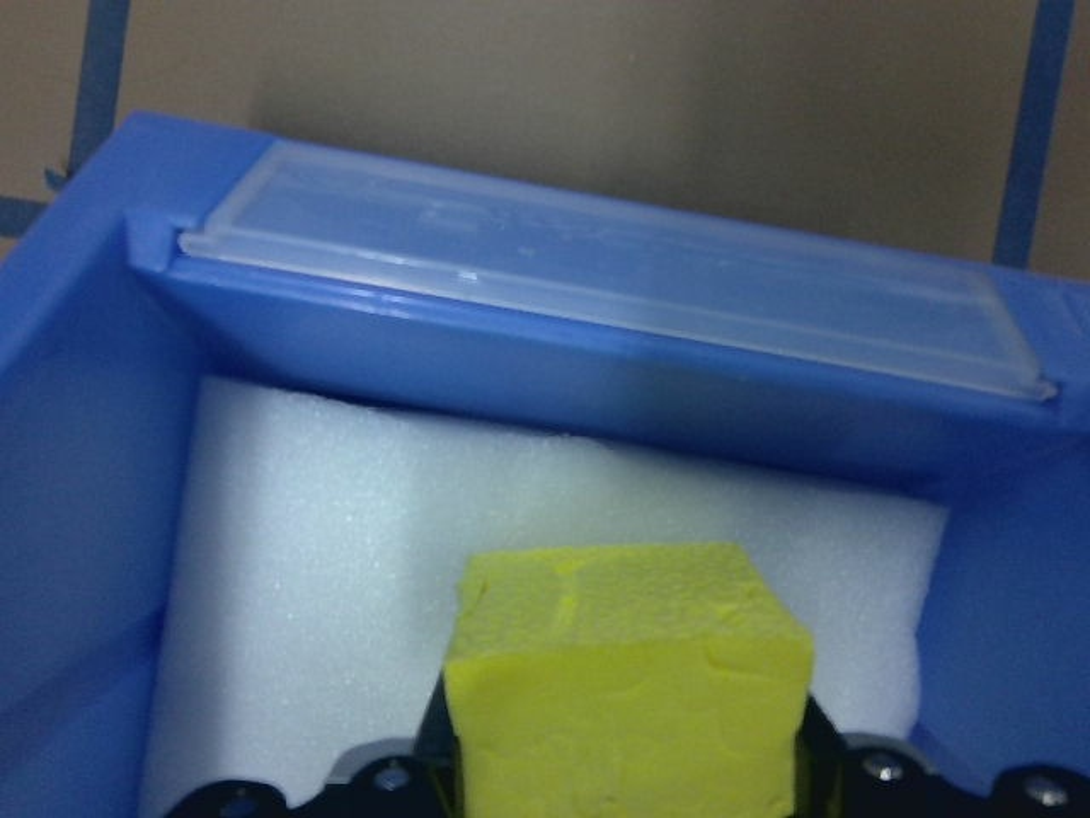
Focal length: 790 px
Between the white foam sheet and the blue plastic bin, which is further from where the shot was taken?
the white foam sheet
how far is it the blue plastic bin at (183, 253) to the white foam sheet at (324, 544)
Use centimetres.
7.2 centimeters
